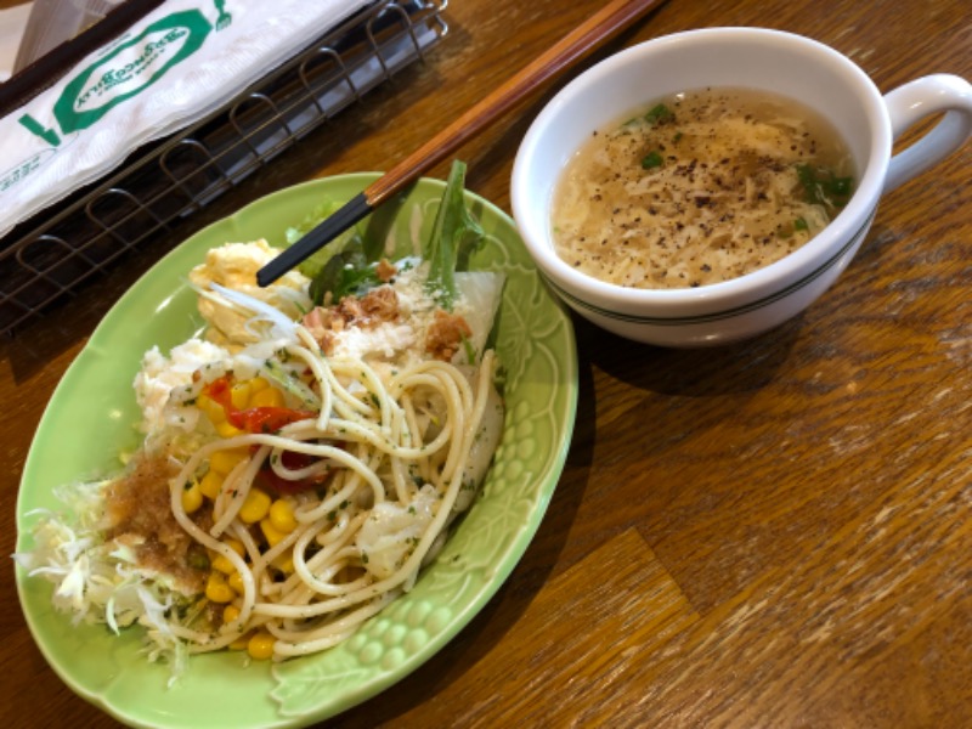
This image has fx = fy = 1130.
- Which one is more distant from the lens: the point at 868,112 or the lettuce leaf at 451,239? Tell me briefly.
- My answer is the lettuce leaf at 451,239.
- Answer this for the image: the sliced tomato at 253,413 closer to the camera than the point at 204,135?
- yes
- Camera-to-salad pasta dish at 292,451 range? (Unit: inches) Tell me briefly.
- About 14.5 inches.
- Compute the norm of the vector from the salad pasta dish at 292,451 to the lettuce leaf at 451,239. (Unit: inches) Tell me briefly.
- That's roughly 3.7 inches.
